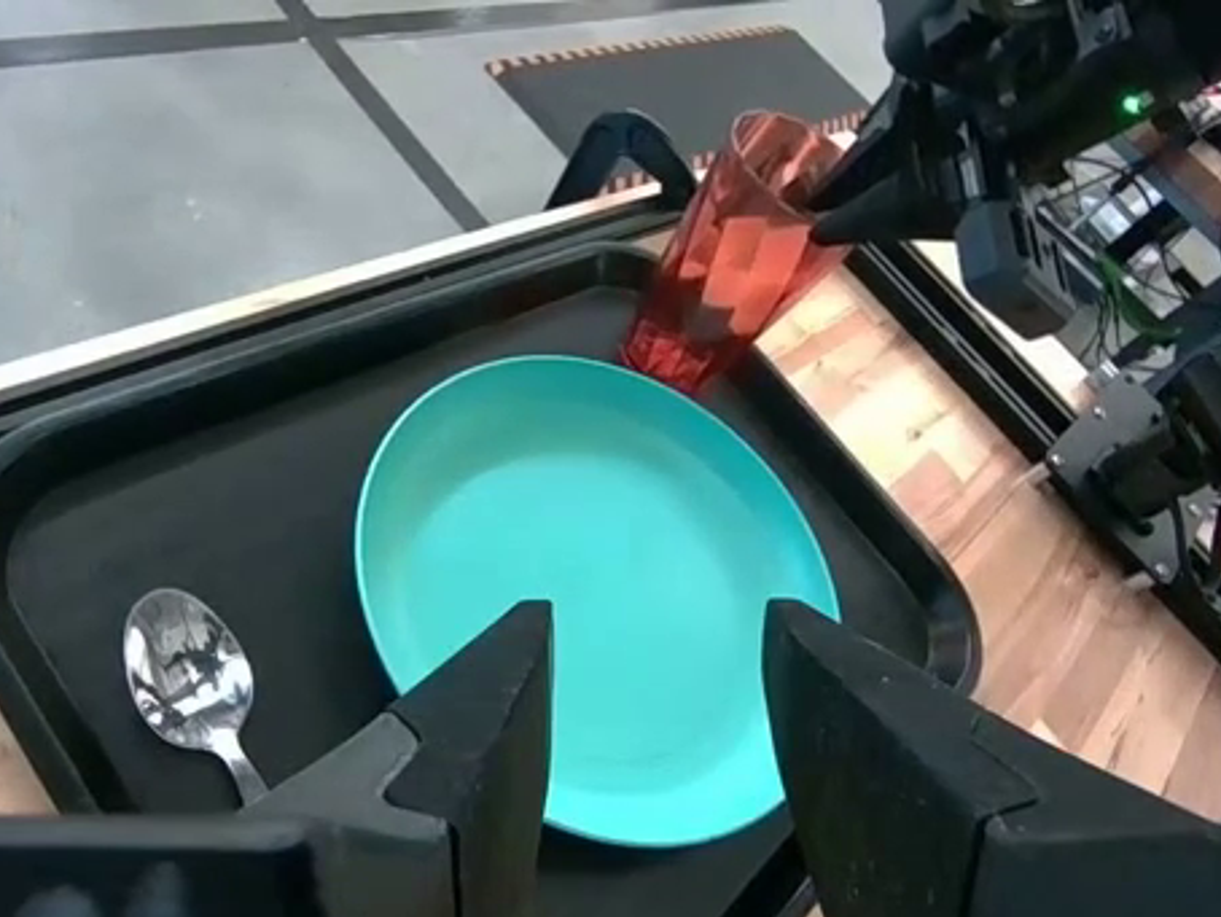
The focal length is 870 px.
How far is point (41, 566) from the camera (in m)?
0.338
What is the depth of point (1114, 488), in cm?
64.7
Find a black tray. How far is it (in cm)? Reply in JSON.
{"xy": [181, 485], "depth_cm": 38.0}
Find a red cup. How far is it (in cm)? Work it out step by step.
Location: (740, 259)
Edges: (681, 225), (803, 292)
Apparent size = sqrt((803 - 681)^2 + (292 - 225)^2) = 139 px
Physical size: about 7.4 cm
Distance from the camera = focal length * physical size / apparent size = 870 * 7.4 / 139 = 46.3 cm
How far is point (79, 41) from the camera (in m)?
1.658
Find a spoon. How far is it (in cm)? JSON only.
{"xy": [186, 662], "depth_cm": 33.2}
